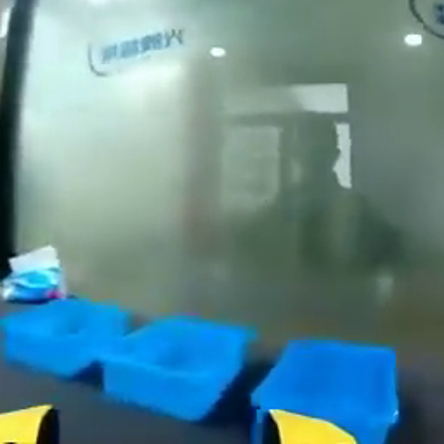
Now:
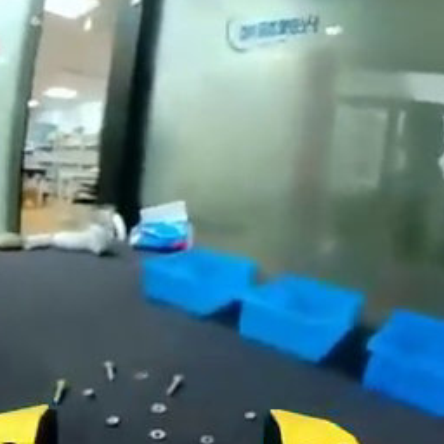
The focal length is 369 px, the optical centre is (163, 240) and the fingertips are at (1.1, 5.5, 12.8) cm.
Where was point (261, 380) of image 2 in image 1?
out of view
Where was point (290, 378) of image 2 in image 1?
[169, 442]
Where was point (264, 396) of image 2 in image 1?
out of view
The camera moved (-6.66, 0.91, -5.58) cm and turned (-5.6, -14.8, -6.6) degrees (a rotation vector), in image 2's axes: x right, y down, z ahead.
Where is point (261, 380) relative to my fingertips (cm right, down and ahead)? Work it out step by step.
Match in image 1: out of view, so can't triangulate
Depth by eye ≈ 33.2 cm
Right of the camera ≈ 9.5 cm
Down from the camera ≈ 13.7 cm
Offset = (right, down, depth) - fingertips = (9.5, 13.7, 33.2) - (1.1, 5.5, 12.8) = (8.4, 8.2, 20.4) cm
Is that point where the fingertips would close? no
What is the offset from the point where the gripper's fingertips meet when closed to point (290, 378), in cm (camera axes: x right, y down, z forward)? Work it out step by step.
Match in image 1: (169, 442)
Lens distortion: too large to triangulate
Depth by eye ≈ 33.5 cm
Right of the camera ≈ 12.7 cm
Down from the camera ≈ 13.9 cm
Offset = (right, down, depth) - fingertips = (12.7, 13.9, 33.5) - (1.1, 5.5, 12.8) = (11.6, 8.4, 20.7) cm
Is that point where the fingertips would close? no
